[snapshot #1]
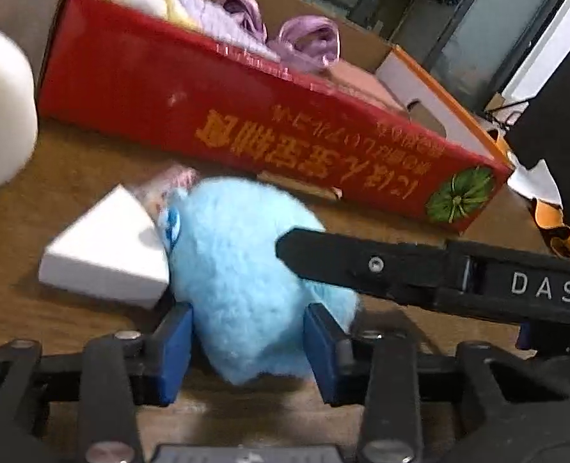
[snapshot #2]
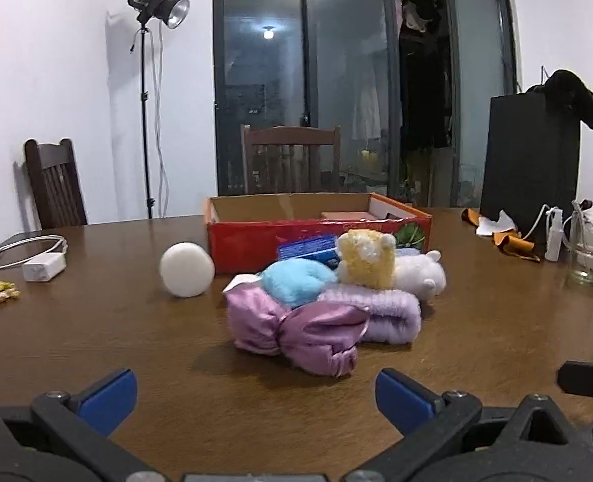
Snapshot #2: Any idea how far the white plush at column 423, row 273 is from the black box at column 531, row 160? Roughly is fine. My estimate is 53 cm.
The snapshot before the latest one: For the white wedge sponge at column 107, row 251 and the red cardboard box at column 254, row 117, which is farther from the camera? The red cardboard box is the farther one.
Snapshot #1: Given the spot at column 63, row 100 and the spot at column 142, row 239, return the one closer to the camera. Looks like the spot at column 142, row 239.
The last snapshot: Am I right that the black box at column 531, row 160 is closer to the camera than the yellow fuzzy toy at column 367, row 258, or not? No
